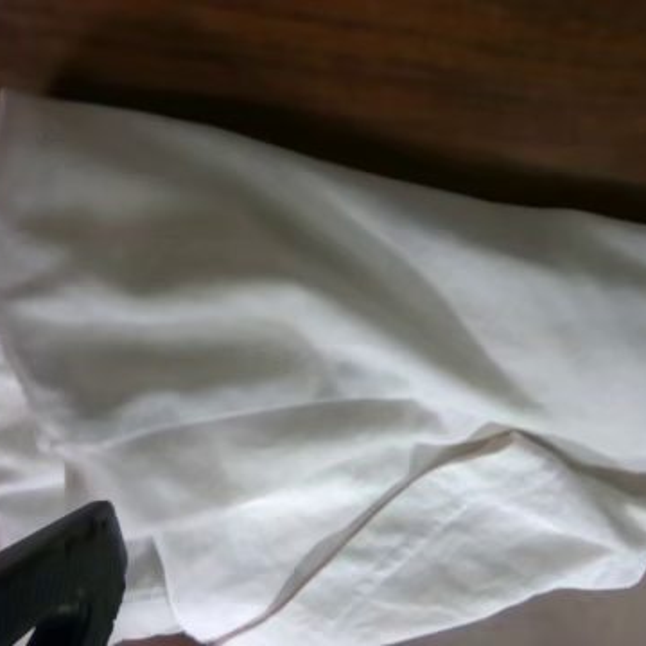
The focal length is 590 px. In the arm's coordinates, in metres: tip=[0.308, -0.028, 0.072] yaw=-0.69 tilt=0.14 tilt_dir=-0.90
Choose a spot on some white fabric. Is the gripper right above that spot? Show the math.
White fabric: at (402, 393)
Where the gripper would land: (373, 338)
Offset right in the image ≈ 0.008 m
Offset up in the image ≈ -0.021 m
Image right, in the arm's axes = (cos(yaw), sin(yaw)) = (cos(-0.69), sin(-0.69)) = (0.771, -0.637)
Image up, in the arm's axes = (-sin(yaw), cos(yaw)) = (0.637, 0.771)
Move = offset right * image right + offset up * image up = 0.008 * (0.771, -0.637) + (-0.021) * (0.637, 0.771) = (-0.007, -0.021) m
Target = tip + move = (0.308, -0.028) + (-0.007, -0.021) = (0.301, -0.049) m
Distance to move = sqrt((-0.007)^2 + (-0.021)^2) = 0.022 m
Lined up (within 0.02 m)? 0.022 >= 0.02, so no
